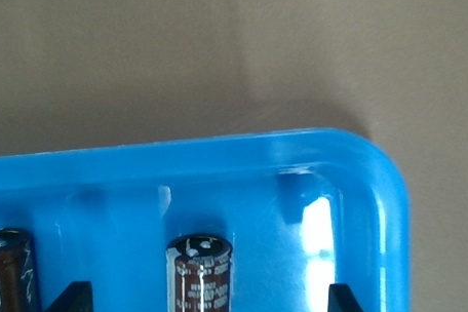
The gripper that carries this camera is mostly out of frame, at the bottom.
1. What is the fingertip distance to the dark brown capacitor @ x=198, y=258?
About 20 millimeters straight-line.
